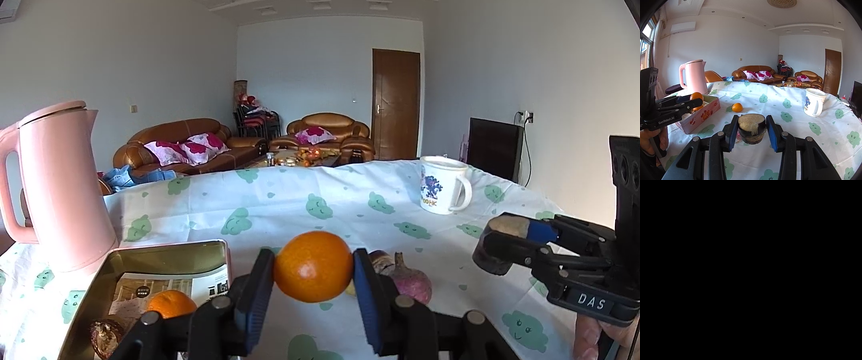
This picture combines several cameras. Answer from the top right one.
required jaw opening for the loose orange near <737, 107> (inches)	1.7
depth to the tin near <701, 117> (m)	0.242
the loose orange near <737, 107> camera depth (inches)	12.3
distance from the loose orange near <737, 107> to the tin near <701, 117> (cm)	14.0
